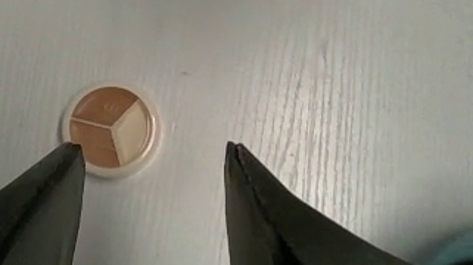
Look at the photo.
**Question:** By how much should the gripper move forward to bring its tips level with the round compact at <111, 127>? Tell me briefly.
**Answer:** I'd say 8.9 cm.

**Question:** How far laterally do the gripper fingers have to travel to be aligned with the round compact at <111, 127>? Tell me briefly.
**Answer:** It comes to 2.8 cm to the left.

